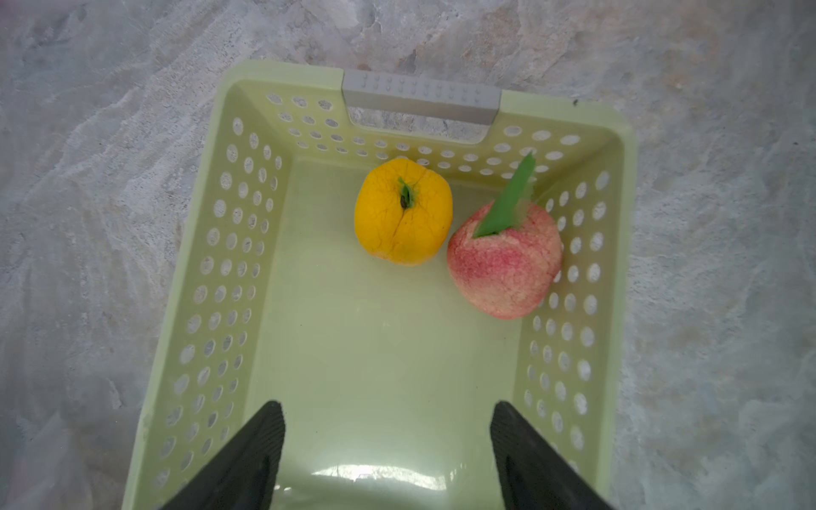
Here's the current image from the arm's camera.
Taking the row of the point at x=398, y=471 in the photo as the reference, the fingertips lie above it.
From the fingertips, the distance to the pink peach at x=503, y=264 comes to 10 cm.
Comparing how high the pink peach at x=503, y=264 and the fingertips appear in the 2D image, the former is higher.
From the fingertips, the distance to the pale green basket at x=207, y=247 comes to 13 cm.
